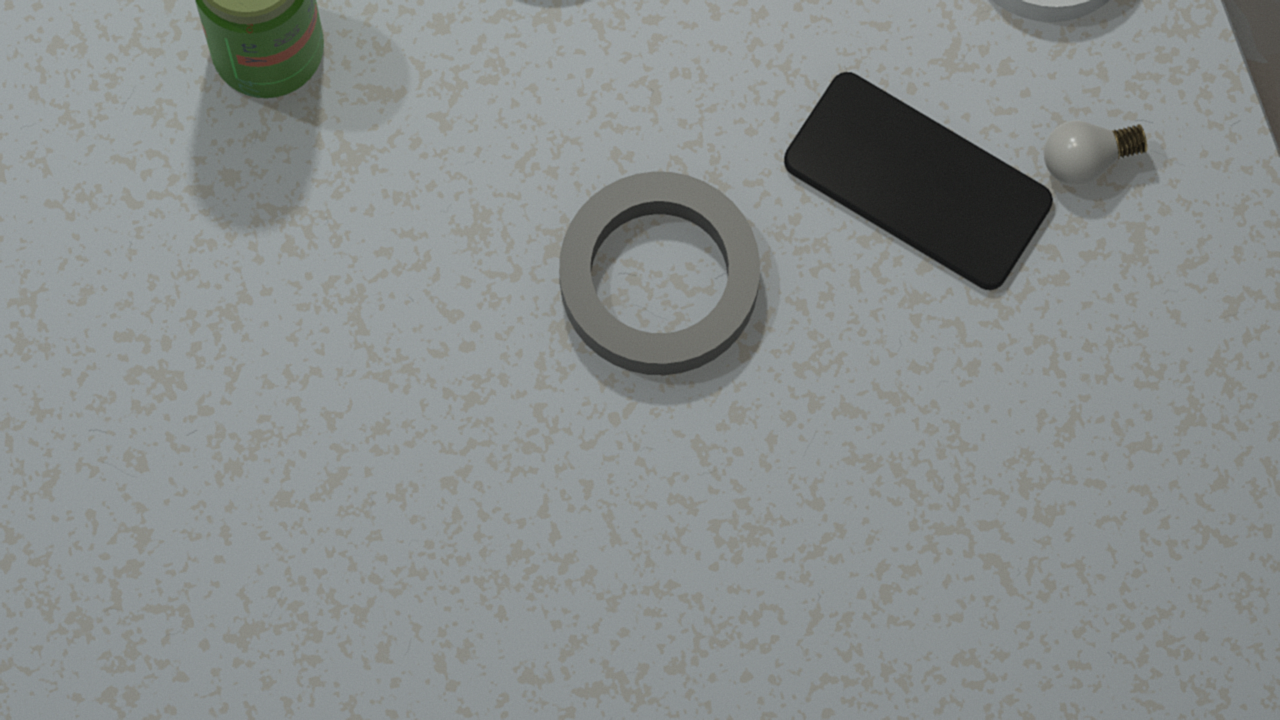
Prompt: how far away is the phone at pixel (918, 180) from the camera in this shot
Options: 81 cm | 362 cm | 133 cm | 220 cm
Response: 220 cm

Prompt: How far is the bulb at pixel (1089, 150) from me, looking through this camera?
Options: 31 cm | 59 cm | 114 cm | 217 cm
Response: 217 cm

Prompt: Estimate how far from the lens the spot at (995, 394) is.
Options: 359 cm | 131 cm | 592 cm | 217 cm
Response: 217 cm

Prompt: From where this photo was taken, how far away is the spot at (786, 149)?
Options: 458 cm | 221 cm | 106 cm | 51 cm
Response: 221 cm

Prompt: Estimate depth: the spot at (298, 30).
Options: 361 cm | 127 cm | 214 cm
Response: 214 cm

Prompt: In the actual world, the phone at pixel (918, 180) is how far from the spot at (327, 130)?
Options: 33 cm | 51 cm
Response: 33 cm

